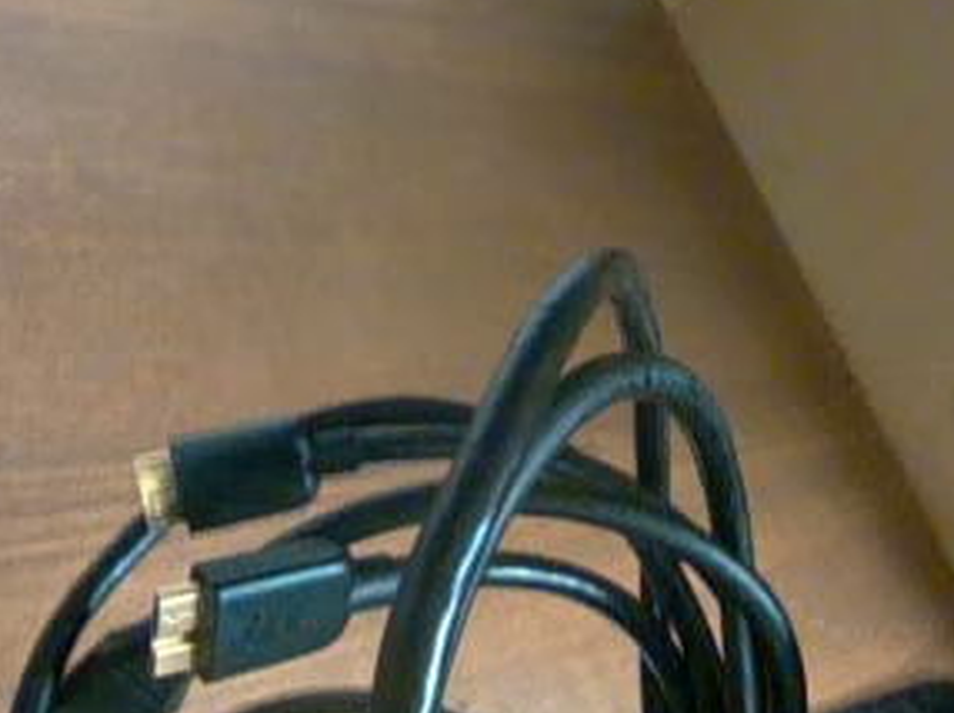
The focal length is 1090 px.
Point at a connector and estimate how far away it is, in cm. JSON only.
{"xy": [258, 608], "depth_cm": 13.5}
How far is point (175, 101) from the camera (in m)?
0.559
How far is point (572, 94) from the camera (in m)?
0.814
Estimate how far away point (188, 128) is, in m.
0.558
